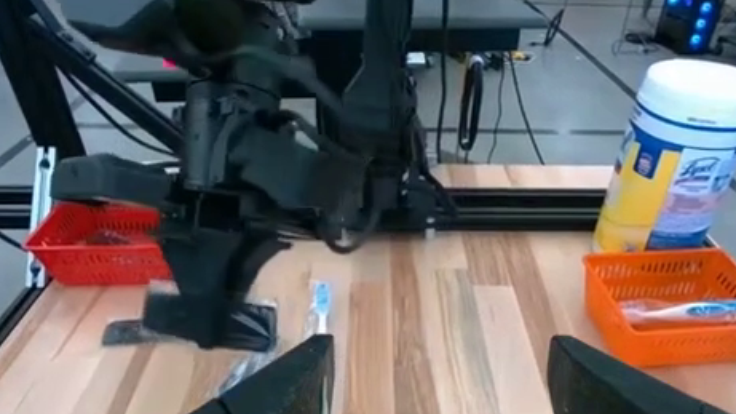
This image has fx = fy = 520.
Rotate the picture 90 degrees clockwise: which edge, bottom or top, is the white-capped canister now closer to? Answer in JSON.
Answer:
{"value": "bottom"}
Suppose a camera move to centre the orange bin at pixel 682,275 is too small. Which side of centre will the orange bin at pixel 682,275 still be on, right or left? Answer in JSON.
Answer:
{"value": "right"}
